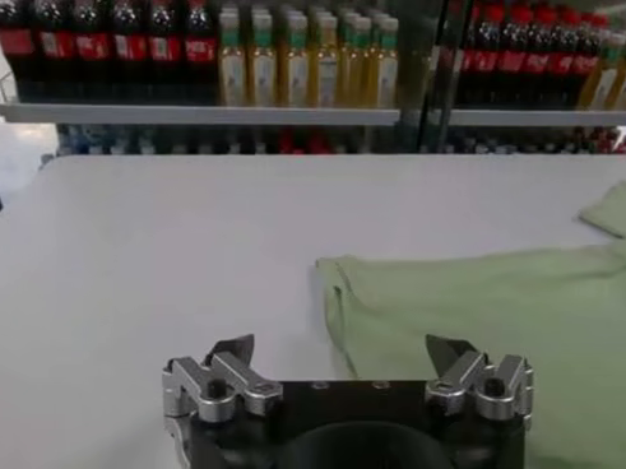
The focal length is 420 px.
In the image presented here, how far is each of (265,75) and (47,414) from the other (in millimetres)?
858

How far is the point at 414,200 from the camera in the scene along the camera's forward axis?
1.563 feet

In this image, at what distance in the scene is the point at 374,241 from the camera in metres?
0.401

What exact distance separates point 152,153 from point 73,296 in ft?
2.706

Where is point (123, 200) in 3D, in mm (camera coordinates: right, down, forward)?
(-194, -34, 431)

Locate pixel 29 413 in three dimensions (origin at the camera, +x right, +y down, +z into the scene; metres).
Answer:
(-0.156, 0.099, 0.229)

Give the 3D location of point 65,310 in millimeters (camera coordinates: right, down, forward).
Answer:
(-175, 54, 296)

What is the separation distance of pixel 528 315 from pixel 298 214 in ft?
0.749

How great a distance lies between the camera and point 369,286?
342 mm

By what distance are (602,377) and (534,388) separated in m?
0.053

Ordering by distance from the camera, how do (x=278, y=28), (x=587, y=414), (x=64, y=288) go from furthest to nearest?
1. (x=278, y=28)
2. (x=64, y=288)
3. (x=587, y=414)

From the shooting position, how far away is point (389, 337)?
0.296 m

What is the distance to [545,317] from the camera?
0.324 meters

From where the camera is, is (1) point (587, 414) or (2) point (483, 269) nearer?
(1) point (587, 414)

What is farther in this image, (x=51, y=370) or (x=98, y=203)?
(x=98, y=203)

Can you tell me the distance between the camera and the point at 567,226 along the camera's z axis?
1.487 feet

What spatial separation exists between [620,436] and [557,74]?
110.2cm

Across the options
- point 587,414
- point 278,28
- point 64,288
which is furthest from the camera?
point 278,28

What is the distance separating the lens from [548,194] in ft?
1.701

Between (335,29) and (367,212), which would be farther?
(335,29)

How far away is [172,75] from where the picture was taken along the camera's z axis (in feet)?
3.047

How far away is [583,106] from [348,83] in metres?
0.685

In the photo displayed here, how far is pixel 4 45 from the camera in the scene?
84.2 centimetres
